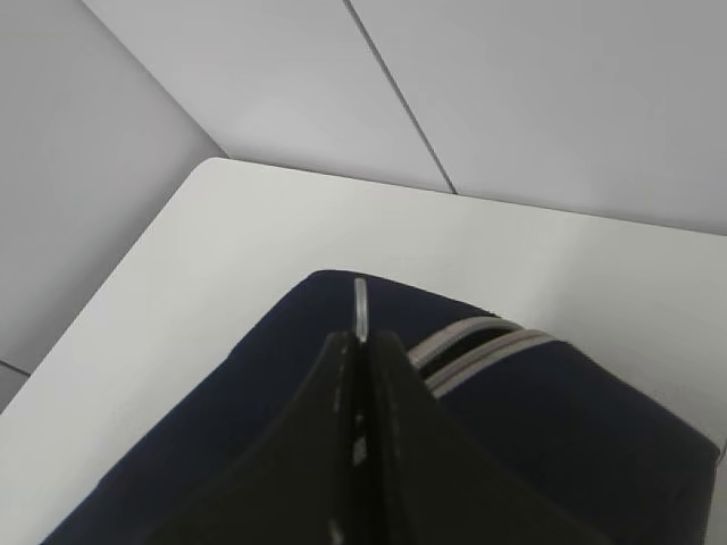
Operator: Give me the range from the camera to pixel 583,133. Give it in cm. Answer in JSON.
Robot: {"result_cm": 33.2}
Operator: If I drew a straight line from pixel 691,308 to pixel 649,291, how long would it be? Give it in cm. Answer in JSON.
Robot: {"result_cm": 2.5}
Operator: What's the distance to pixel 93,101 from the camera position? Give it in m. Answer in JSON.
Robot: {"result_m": 0.649}
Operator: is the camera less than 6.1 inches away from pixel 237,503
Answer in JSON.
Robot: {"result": true}
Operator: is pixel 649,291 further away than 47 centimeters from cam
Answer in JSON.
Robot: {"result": false}
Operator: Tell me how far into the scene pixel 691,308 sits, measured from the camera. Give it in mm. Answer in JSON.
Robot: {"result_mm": 326}
